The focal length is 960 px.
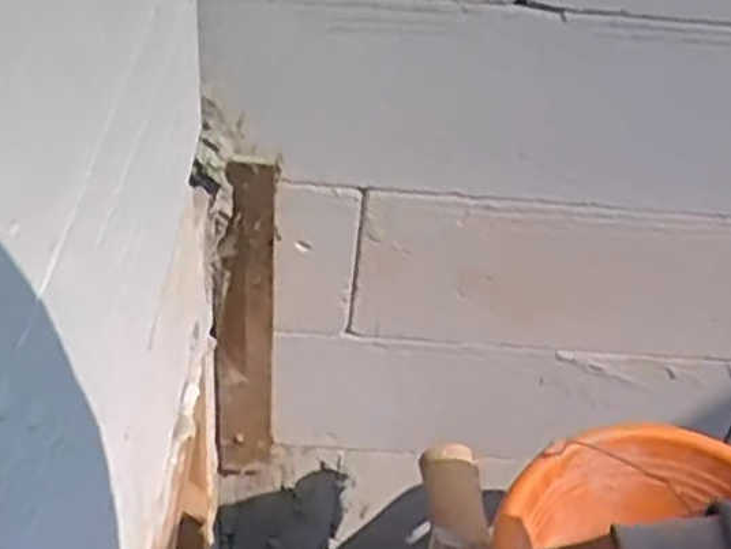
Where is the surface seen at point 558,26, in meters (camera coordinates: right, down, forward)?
(0.165, -0.211, 0.817)

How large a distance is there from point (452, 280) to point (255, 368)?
247 millimetres

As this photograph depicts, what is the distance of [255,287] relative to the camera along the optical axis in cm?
99.5

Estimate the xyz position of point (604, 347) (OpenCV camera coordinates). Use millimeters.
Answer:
(273, 83, 1090)

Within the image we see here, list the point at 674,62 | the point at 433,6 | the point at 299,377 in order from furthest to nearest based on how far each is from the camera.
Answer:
the point at 299,377, the point at 674,62, the point at 433,6

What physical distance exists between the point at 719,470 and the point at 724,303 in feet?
0.97

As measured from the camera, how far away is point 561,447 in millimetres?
796

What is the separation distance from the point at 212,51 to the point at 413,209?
255mm

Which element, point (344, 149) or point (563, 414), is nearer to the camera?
point (344, 149)

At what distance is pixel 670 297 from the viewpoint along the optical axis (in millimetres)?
1041

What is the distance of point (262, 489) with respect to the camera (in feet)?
4.12

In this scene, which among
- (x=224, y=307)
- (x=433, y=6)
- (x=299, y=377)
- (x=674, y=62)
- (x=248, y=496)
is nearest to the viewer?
(x=433, y=6)

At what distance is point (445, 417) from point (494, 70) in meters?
0.47

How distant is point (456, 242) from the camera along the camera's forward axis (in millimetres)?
992

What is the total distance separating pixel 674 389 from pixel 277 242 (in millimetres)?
514

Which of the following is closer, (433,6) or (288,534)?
(433,6)

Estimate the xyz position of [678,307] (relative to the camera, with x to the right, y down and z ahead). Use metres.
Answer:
(0.345, 0.037, 1.053)

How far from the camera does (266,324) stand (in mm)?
1045

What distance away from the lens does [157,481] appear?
71.2cm

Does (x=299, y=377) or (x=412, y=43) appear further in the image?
(x=299, y=377)

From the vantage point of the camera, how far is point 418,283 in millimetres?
1027

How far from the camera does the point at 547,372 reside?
1.11 m

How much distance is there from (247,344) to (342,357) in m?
0.11
